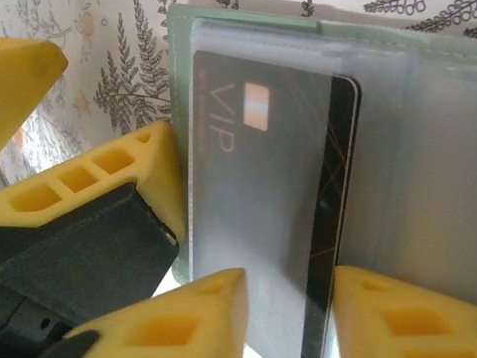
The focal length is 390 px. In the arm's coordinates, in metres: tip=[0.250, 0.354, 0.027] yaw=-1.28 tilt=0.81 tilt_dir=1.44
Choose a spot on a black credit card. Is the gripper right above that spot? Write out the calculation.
Black credit card: pixel (265, 198)
Spot straight below the gripper: (304, 278)
Error right in the image ≈ -0.011 m
Error up in the image ≈ 0.019 m
Image right, in the arm's axes = (cos(yaw), sin(yaw)) = (cos(-1.28), sin(-1.28)) = (0.287, -0.958)
Image up, in the arm's axes = (-sin(yaw), cos(yaw)) = (0.958, 0.287)
Move = error right · image right + error up · image up = -0.011 · (0.287, -0.958) + 0.019 · (0.958, 0.287) = (0.015, 0.016) m
Target = tip + move = (0.250, 0.354) + (0.015, 0.016) = (0.265, 0.370) m
Distance to move = √(0.015² + 0.016²) = 0.022 m
Lined up (within 0.02 m)? 0.022 ≥ 0.02, so no
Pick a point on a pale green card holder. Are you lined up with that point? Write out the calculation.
Pale green card holder: pixel (364, 33)
Spot straight below the gripper: (304, 278)
Error right in the image ≈ 0.015 m
Error up in the image ≈ 0.058 m
Image right, in the arm's axes = (cos(yaw), sin(yaw)) = (cos(-1.28), sin(-1.28)) = (0.287, -0.958)
Image up, in the arm's axes = (-sin(yaw), cos(yaw)) = (0.958, 0.287)
Move = error right · image right + error up · image up = 0.015 · (0.287, -0.958) + 0.058 · (0.958, 0.287) = (0.060, 0.002) m
Target = tip + move = (0.250, 0.354) + (0.060, 0.002) = (0.310, 0.356) m
Distance to move = √(0.060² + 0.002²) = 0.060 m
Lined up (within 0.02 m)? 0.060 ≥ 0.02, so no
